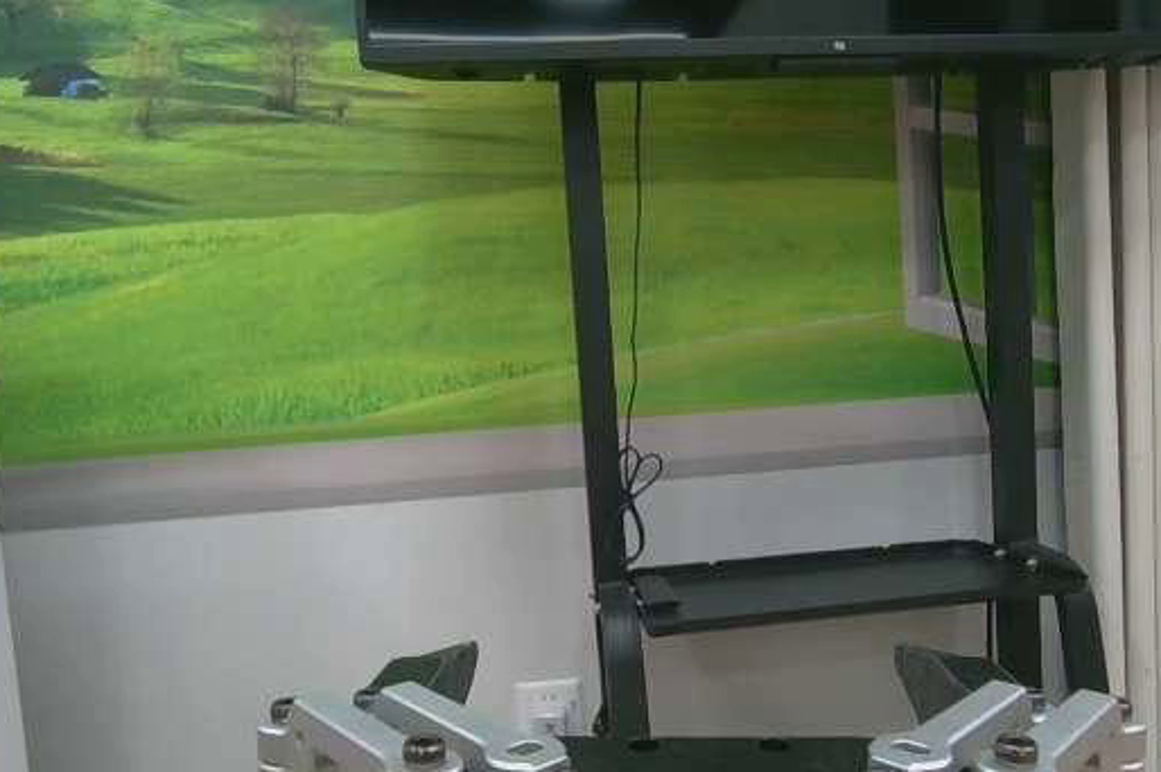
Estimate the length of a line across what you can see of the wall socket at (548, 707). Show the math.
Real span: about 8.8 cm
Opposite edges: (515, 711), (580, 705)
Apparent span = sqrt((580 - 515)^2 + (711 - 705)^2) = 65 px
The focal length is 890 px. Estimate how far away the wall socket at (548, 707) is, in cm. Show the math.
Depth = focal length * real span / apparent span = 890 * 8.8 / 65 = 120.5 cm
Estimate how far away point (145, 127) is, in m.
1.082
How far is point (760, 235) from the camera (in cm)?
116.2
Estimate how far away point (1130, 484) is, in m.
1.090
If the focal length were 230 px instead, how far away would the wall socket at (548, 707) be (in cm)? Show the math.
Depth = focal length * real span / apparent span = 230 * 8.8 / 65 = 31.1 cm
